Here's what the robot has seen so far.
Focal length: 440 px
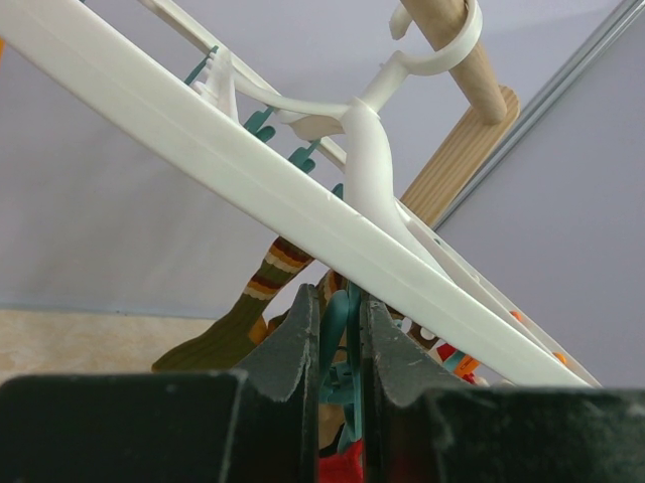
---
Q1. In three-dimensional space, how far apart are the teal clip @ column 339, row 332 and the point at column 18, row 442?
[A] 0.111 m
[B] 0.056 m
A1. A

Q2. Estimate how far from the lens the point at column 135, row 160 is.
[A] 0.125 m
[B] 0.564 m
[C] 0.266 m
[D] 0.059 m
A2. B

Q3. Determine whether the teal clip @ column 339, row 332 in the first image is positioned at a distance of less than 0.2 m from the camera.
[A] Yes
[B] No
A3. A

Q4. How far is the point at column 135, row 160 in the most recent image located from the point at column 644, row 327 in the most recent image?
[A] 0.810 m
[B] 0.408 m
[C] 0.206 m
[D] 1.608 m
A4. A

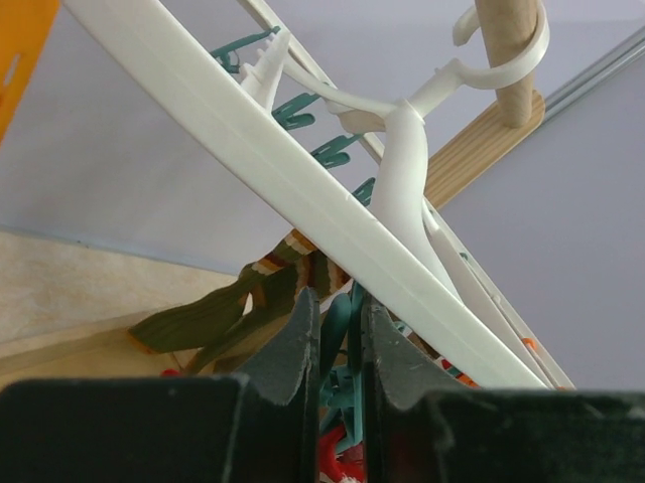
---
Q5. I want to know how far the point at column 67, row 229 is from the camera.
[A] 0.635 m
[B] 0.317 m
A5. A

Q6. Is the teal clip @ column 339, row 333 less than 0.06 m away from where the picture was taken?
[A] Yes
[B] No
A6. B

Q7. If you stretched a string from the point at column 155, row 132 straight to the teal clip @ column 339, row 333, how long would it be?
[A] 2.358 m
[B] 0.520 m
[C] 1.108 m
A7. B

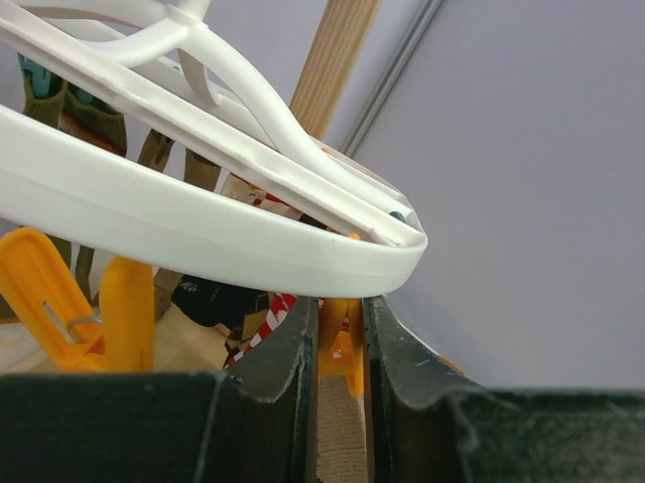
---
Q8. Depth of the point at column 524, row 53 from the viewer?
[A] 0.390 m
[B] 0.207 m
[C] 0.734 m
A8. C

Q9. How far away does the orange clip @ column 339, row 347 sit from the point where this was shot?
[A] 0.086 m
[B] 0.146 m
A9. B

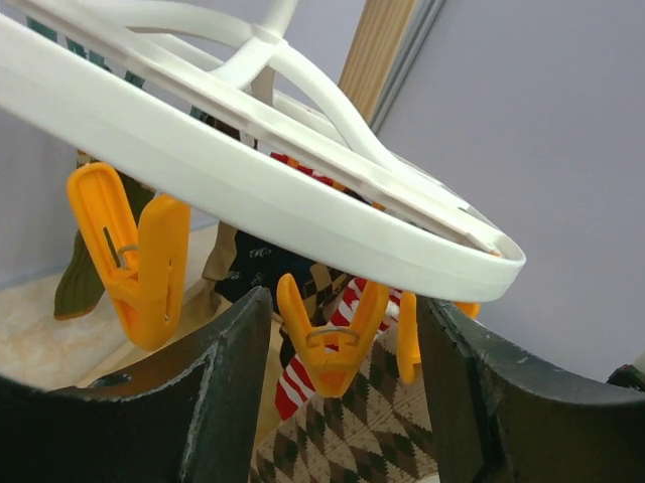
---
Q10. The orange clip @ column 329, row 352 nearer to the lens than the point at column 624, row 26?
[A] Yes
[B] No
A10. A

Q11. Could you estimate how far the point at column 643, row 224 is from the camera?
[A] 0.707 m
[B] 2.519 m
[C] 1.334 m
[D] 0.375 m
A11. A

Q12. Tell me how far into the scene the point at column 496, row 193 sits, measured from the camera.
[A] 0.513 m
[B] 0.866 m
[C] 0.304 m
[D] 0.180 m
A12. B

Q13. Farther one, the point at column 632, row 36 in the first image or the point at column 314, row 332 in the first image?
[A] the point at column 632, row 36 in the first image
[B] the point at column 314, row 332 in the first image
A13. A

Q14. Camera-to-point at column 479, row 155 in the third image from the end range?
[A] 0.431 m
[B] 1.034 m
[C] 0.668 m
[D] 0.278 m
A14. A

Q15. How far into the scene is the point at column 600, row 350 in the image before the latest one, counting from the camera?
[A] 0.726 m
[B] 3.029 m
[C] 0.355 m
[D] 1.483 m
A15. A

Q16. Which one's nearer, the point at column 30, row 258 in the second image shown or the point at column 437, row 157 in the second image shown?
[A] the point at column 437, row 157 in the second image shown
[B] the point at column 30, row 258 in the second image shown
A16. A

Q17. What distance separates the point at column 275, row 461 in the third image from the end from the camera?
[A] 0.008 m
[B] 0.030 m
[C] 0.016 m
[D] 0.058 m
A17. D

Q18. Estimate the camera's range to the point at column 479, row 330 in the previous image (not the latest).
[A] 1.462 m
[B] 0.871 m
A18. B

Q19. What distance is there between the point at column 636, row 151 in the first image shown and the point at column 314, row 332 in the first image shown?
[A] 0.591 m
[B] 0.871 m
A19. B

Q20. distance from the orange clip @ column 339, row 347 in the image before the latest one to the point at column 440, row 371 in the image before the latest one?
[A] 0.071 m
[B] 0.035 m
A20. A

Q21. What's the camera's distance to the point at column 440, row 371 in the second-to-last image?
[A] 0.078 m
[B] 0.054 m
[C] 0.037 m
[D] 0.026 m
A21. A

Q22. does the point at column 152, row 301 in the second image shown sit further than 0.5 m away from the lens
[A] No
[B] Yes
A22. B

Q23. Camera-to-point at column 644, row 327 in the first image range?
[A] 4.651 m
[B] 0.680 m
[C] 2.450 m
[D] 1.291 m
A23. B

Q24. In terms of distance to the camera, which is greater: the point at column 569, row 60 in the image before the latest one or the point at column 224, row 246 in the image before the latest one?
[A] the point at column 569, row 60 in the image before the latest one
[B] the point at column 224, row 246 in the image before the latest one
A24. A

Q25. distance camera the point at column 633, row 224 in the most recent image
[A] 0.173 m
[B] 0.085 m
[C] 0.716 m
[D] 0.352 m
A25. C

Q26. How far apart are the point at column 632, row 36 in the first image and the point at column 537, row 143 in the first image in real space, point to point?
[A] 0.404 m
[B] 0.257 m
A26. B

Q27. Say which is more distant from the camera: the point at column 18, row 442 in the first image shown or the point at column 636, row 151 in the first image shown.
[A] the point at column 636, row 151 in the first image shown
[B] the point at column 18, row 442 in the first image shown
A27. A

